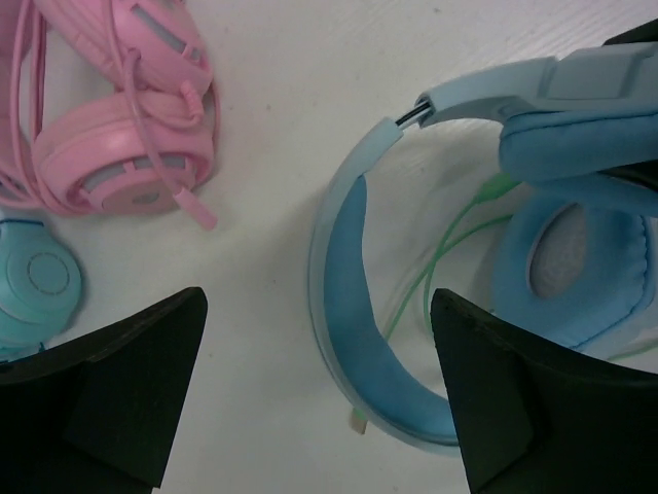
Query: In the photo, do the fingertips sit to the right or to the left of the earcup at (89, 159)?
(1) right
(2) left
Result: 1
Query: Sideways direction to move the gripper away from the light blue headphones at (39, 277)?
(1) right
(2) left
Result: 1
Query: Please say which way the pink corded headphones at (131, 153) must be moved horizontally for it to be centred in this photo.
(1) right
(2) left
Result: 1
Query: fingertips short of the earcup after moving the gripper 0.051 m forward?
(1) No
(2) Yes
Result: 2
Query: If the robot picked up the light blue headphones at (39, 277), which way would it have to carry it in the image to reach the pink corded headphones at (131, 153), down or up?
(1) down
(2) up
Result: 2
